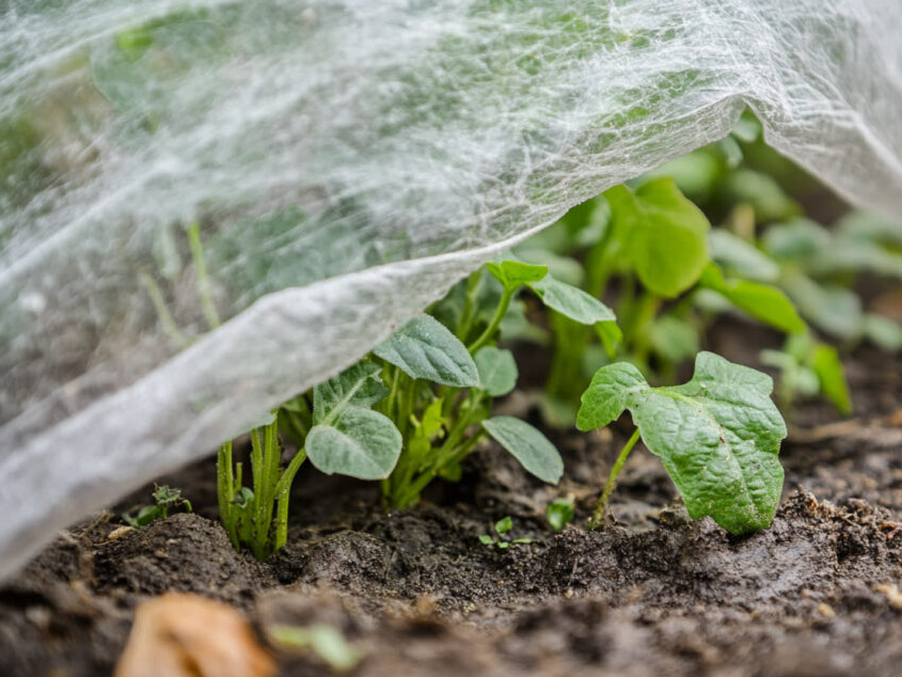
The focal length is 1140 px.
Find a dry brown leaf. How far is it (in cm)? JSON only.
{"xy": [190, 649], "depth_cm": 23.9}
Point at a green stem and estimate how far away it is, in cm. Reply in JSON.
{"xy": [203, 276], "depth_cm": 29.6}
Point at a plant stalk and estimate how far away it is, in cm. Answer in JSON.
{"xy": [612, 483], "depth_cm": 34.1}
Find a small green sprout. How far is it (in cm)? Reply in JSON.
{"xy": [699, 438], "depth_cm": 30.4}
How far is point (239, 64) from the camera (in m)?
0.302
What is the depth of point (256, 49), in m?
0.303
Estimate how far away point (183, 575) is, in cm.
29.2
